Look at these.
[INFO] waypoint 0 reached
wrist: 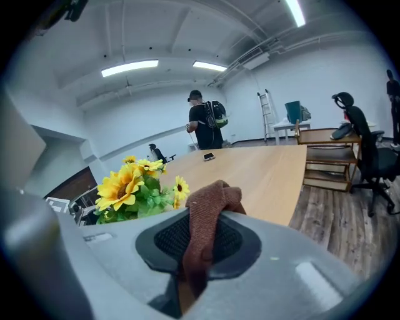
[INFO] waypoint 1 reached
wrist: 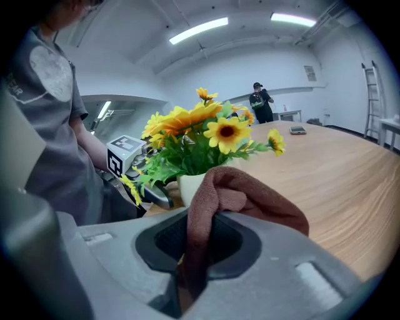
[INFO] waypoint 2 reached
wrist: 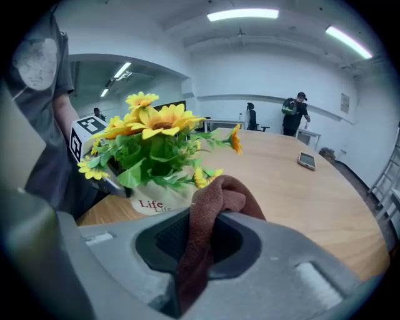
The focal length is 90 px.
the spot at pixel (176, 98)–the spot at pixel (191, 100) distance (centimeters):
67
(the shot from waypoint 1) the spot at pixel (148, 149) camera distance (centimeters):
21
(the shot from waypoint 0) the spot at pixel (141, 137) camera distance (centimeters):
266
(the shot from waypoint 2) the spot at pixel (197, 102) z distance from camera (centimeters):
299
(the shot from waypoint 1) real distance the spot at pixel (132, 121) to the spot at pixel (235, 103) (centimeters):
426
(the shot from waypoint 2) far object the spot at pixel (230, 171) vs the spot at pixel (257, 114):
spot at pixel (257, 114)
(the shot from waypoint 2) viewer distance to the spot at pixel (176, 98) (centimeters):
307
